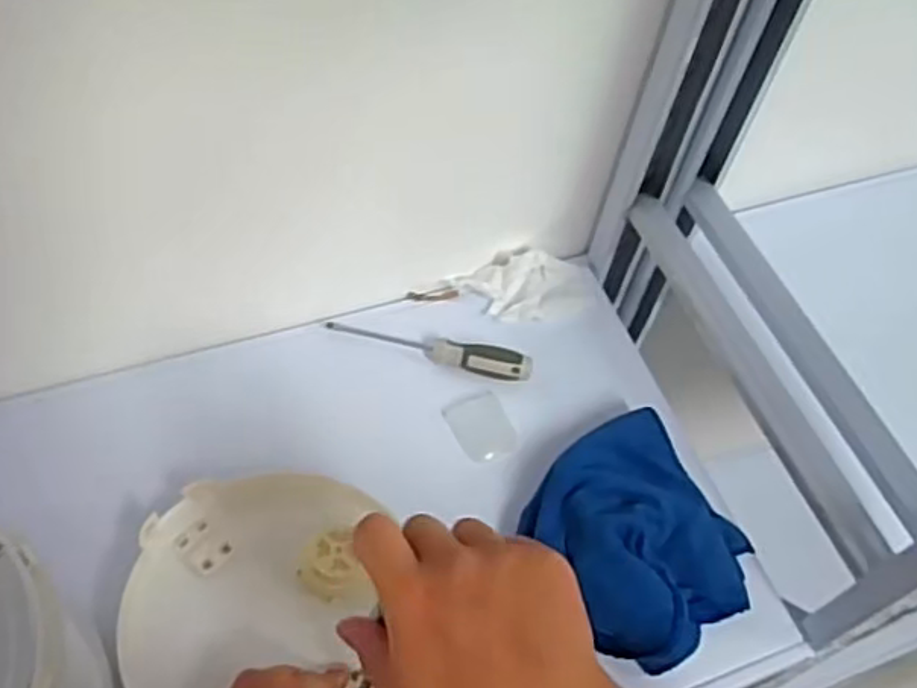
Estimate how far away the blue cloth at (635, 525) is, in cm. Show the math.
Edges: (555, 458), (695, 650)
Actual span parallel to the image plane ≈ 18.3 cm
Apparent span = √((695 − 555)² + (650 − 458)²) = 238 px
Focal length ≈ 870 px
Distance = focal length × actual span / apparent span = 870 × 18.3 / 238 = 66.9 cm
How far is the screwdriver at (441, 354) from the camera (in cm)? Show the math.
Edges: (324, 326), (531, 368)
Actual span parallel to the image plane ≈ 19.0 cm
Apparent span = √((531 − 324)² + (368 − 326)²) = 211 px
Distance = focal length × actual span / apparent span = 870 × 19.0 / 211 = 78.3 cm
